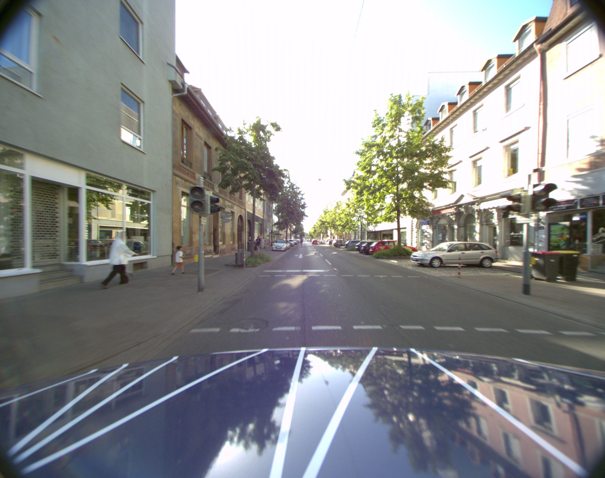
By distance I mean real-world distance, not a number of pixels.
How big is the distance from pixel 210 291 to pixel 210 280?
161cm

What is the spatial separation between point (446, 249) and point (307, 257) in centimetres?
1034

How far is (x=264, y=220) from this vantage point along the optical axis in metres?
33.2

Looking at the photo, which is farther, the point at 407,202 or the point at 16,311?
the point at 407,202

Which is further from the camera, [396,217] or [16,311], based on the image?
[396,217]

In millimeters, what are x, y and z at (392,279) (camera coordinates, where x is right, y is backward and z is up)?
(3793, -9084, -1619)

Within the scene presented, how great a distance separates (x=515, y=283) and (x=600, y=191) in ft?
20.5

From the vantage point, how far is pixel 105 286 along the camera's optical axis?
5620 millimetres

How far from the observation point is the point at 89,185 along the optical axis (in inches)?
276

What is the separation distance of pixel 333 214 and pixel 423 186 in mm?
40777

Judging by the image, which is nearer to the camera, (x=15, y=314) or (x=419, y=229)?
(x=15, y=314)

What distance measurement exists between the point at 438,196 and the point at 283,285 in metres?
19.2

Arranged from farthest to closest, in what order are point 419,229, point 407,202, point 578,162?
point 419,229, point 407,202, point 578,162

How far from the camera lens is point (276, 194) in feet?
44.5

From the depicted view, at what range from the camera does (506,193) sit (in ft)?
42.6

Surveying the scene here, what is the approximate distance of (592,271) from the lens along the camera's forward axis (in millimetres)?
9386

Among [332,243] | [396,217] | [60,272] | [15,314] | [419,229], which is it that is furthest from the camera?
[332,243]

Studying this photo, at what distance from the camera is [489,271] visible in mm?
10953

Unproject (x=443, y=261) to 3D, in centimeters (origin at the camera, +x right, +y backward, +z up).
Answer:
(738, -1126, -109)

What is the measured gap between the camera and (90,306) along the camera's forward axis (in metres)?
4.82

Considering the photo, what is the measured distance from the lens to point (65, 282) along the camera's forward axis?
591 cm

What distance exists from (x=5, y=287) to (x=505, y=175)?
2187cm

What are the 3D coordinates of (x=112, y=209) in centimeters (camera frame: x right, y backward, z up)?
(-855, -950, 141)
